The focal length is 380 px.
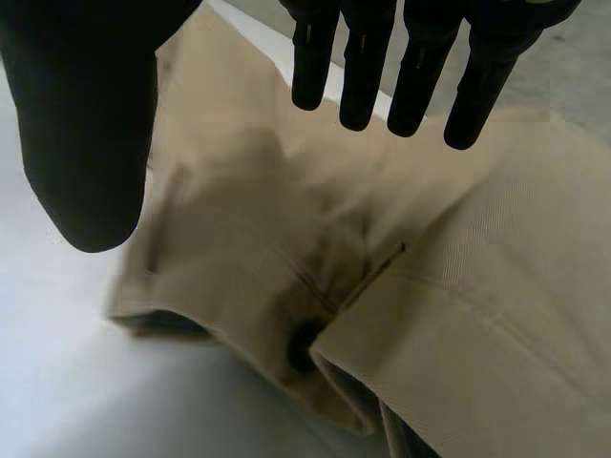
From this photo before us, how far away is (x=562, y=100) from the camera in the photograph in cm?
50.3

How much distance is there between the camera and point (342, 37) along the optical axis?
2.150 feet

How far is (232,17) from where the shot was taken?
2.279 ft

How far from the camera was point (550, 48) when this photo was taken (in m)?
0.494

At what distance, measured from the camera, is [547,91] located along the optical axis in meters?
0.510

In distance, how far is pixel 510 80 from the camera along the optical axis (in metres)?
0.532

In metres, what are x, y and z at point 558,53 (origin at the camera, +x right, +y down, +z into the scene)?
(0.337, -0.227, 0.491)

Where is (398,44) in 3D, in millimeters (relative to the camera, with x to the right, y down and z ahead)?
(156, -294, 605)

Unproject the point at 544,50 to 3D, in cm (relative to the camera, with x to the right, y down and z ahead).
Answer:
(32.4, -23.5, 49.8)

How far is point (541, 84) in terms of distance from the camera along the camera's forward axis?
51.2 centimetres

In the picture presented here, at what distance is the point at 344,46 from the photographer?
0.658 m

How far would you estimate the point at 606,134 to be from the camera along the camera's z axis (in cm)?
48.8
